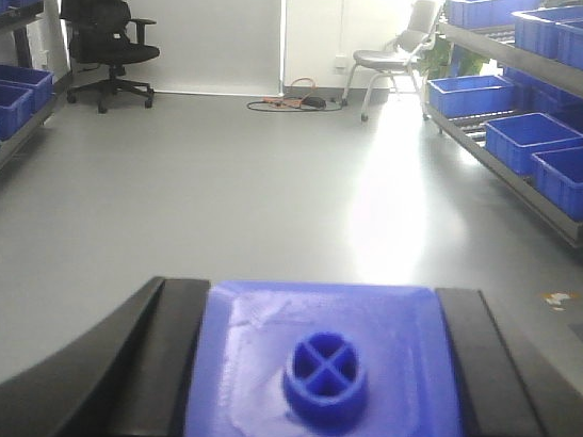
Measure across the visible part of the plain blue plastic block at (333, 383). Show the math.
Real size ≈ 4.2 cm
Endpoints: (191, 383), (454, 383)
Size in pixels = 454 - 191 = 263 px
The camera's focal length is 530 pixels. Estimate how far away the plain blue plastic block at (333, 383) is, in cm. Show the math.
Distance from the camera = focal length * real size / size in pixels = 530 * 4.2 / 263 = 8.5 cm
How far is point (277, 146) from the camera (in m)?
3.169
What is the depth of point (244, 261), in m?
2.021
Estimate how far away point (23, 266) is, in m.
1.917
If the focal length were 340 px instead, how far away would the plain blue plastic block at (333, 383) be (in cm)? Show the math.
Distance from the camera = focal length * real size / size in pixels = 340 * 4.2 / 263 = 5.4 cm
